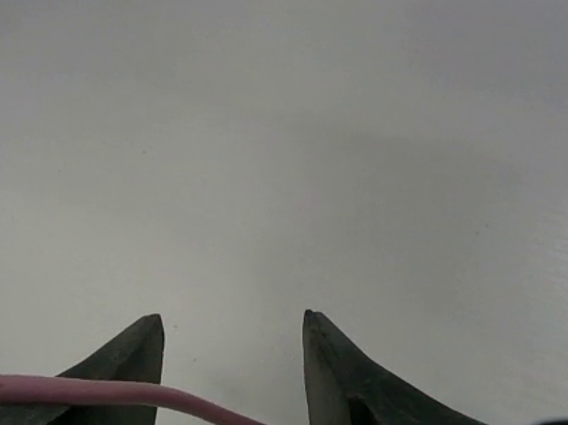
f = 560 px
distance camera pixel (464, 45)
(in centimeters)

Maybe 19.6 centimeters.

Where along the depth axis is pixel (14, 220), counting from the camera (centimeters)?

Approximately 27.8 centimeters.

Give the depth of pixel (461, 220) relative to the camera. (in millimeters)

179 millimeters, roughly.

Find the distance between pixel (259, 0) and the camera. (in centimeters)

I'd estimate 24.4 centimeters.

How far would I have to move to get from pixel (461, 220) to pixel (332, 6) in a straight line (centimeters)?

Around 10.2 centimeters, point to point.

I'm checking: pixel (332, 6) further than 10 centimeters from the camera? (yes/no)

yes

